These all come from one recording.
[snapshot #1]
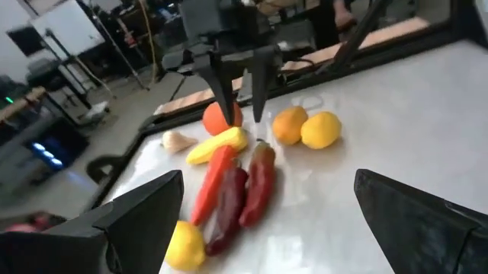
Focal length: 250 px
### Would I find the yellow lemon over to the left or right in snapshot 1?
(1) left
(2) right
(2) right

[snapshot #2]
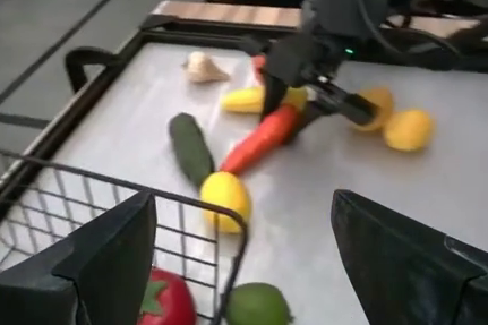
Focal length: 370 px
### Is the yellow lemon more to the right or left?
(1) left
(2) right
(2) right

